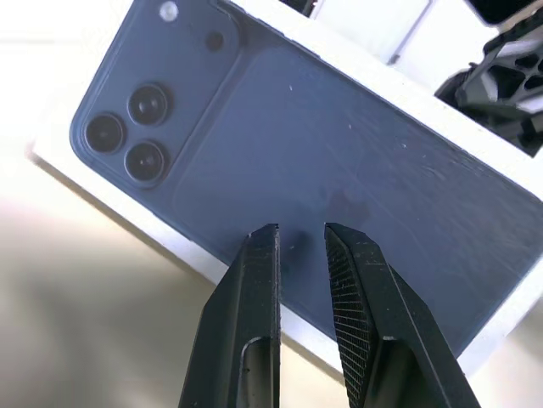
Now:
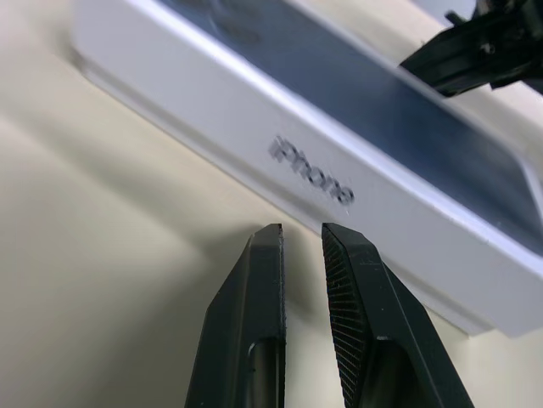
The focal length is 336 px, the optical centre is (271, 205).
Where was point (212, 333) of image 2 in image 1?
on the gripper
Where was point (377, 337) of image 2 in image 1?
on the gripper
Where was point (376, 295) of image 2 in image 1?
on the gripper
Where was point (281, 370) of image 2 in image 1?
on the gripper
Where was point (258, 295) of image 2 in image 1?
on the gripper
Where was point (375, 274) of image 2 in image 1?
on the gripper
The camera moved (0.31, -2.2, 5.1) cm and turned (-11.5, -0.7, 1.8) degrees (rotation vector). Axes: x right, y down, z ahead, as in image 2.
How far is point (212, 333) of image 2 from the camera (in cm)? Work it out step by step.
Match in image 1: it moves with the camera, so can't triangulate
Estimated depth ~ 6.0 cm
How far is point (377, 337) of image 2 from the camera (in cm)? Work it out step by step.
Match in image 1: it moves with the camera, so can't triangulate
Estimated depth ~ 5.7 cm
